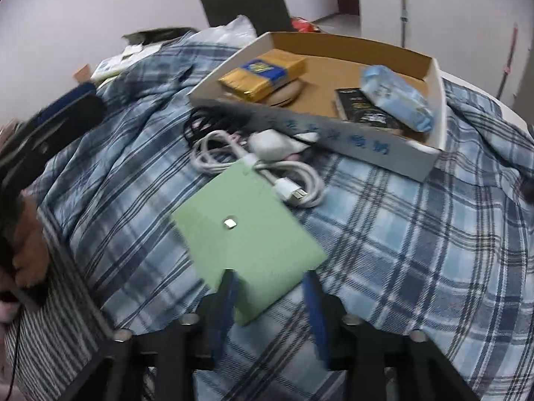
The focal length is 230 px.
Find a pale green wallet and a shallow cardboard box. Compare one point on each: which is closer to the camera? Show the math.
Pale green wallet: at (267, 246), depth ~ 14.0 cm
Shallow cardboard box: at (337, 59), depth ~ 25.3 cm
Depths: 14.0 < 25.3
Answer: pale green wallet
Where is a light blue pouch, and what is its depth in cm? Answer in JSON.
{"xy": [385, 88], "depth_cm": 15.3}
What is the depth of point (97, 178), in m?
0.235
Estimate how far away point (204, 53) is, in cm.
27.8
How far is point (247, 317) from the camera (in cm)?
13.1
